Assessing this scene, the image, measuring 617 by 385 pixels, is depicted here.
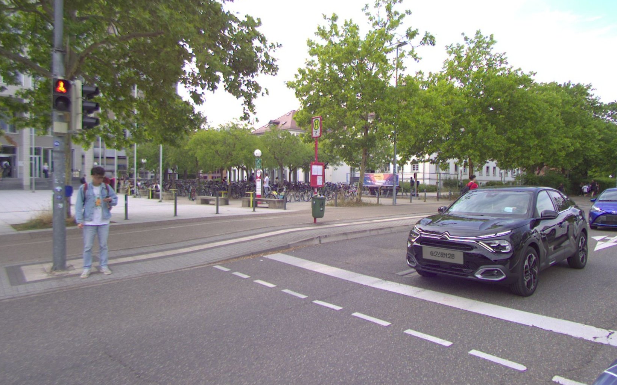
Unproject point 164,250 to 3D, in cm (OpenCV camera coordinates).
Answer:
(-313, 122, 824)

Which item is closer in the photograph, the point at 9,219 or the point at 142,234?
the point at 142,234

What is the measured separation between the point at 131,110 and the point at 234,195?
15841 mm

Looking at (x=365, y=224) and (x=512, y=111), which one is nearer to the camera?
(x=365, y=224)

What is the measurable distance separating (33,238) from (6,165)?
42.4m

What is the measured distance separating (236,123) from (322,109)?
45.3ft

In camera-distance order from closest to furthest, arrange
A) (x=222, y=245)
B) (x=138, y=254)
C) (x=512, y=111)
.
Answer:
1. (x=138, y=254)
2. (x=222, y=245)
3. (x=512, y=111)

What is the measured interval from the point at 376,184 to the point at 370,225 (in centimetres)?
2007

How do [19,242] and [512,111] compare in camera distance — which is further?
[512,111]

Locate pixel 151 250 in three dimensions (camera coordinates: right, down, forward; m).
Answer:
(-3.43, 1.23, 8.24)

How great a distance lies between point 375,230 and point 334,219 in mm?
2039

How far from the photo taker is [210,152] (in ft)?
89.0

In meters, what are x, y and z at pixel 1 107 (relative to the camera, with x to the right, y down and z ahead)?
(-9.63, -2.57, 11.90)

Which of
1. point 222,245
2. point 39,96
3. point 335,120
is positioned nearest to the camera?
point 222,245

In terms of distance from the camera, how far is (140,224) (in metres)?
11.0

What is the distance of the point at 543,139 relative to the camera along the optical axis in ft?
84.3

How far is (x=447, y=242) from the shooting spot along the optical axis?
5579mm

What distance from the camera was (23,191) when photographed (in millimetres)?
37232

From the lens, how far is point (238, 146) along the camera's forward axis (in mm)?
28140

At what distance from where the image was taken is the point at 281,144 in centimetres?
3361

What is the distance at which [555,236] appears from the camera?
5.69 m

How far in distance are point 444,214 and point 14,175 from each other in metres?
50.4

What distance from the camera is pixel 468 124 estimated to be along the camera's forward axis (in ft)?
85.5
